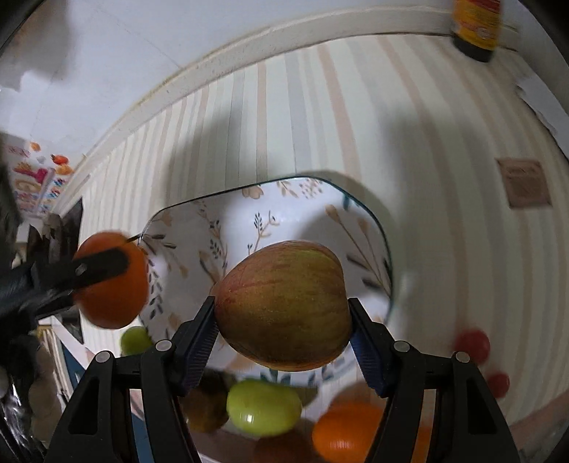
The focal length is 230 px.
Which of the point at x=255, y=62 and the point at x=367, y=104 is the camera farther from?
Answer: point at x=255, y=62
Compute the norm of the vector from the point at x=367, y=104 to the point at x=255, y=62. Use mm. No need to be exact.
Answer: 178
Can you tell if the point at x=274, y=151 is more than 500 mm away from the camera?
Answer: no
What's the distance from my viewpoint to the point at x=262, y=231? Use mm. No need to be exact.
Answer: 193
Tell me how far into the scene the point at x=173, y=363 sits, measured from the camera. Use mm. No need to be exact.
Answer: 61
I'd like the distance from the camera to the point at x=453, y=251. Use mm. No need to be exact.
Answer: 139
